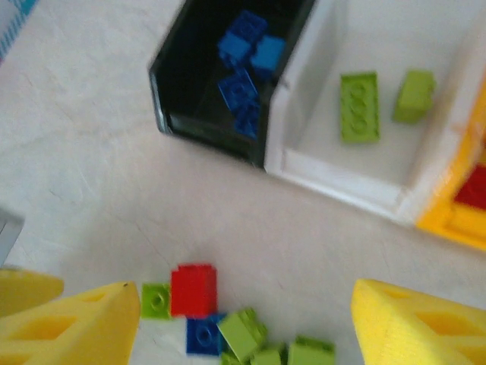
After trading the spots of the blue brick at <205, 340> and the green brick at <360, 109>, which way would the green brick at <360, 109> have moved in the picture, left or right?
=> left
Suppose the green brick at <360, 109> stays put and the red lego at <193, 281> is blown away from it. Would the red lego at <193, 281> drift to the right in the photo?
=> no
